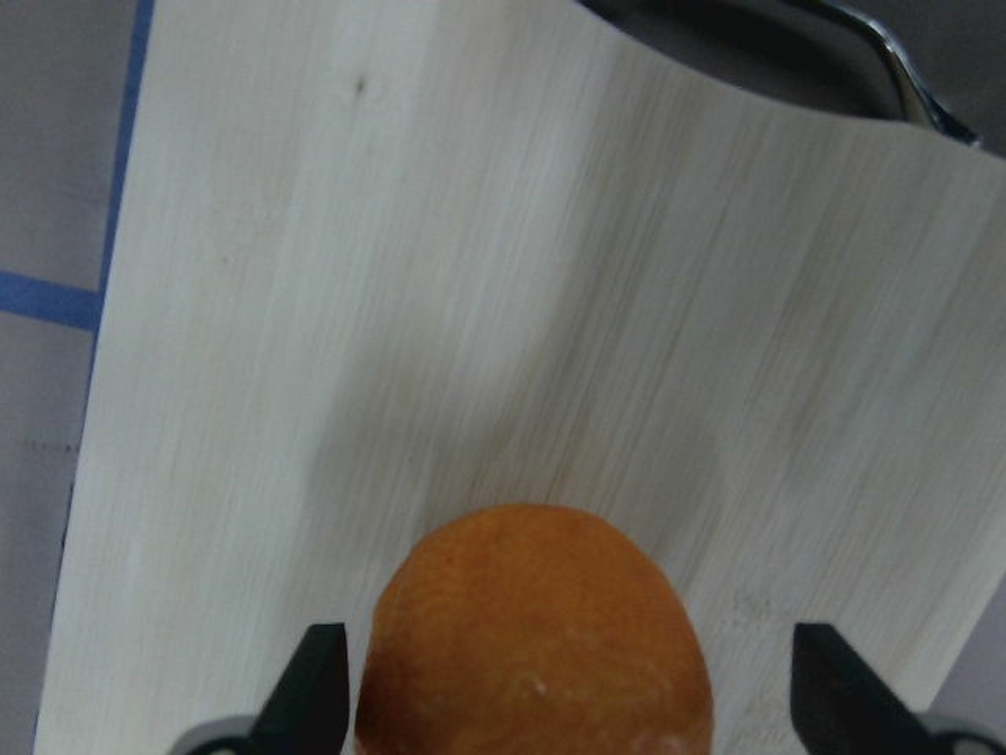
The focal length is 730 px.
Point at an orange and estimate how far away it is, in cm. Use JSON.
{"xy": [528, 633], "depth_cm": 12.6}
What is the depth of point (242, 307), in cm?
16.5
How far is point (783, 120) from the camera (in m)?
0.161
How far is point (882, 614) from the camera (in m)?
0.200
